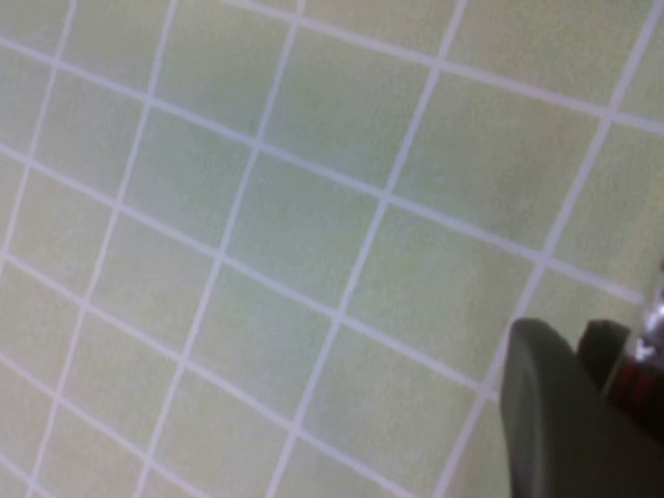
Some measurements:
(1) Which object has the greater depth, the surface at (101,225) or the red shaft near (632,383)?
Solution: the surface at (101,225)
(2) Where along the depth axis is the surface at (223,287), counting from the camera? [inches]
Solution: approximately 8.6 inches
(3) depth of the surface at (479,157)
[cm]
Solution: approximately 17.9 centimeters
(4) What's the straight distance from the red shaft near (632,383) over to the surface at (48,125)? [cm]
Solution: approximately 23.5 centimeters
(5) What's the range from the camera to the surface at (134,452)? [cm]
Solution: approximately 23.7 centimeters
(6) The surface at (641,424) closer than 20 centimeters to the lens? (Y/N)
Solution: Y
